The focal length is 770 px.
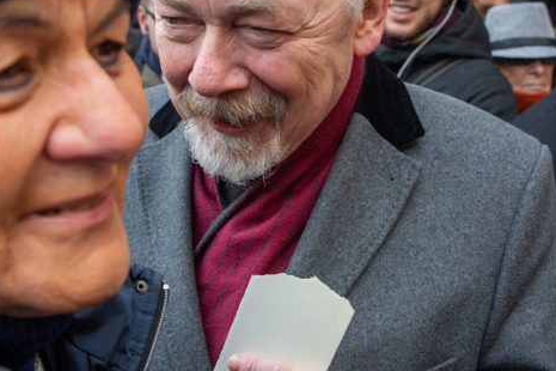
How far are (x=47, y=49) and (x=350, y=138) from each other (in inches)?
41.2

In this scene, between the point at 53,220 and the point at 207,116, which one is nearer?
the point at 53,220

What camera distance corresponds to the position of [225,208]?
1.79 m

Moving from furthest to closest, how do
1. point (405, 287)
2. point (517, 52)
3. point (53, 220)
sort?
point (517, 52) → point (405, 287) → point (53, 220)

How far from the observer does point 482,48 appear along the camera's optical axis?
143 inches

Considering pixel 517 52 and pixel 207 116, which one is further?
pixel 517 52

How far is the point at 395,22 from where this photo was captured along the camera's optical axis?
368 cm

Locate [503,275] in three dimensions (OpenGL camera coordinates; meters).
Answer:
(0.49, -0.19, -1.69)

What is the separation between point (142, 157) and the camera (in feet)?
6.47

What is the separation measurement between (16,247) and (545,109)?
2.50 meters

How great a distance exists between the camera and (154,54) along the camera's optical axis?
394 centimetres

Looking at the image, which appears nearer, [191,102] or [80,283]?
[80,283]

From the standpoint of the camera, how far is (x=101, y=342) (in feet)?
3.95

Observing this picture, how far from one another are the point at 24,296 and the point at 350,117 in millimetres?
1118

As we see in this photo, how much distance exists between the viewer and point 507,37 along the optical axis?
467 centimetres

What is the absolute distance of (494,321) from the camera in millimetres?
1679

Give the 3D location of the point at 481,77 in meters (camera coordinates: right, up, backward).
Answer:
(0.89, 0.48, -3.40)

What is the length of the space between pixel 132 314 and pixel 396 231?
692mm

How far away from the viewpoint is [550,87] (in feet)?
16.4

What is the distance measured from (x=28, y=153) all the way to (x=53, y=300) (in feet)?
0.56

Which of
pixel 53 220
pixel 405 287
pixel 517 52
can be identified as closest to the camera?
pixel 53 220

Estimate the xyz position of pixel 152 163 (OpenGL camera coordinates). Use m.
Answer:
(-0.32, 0.06, -1.95)

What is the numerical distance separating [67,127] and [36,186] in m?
0.07
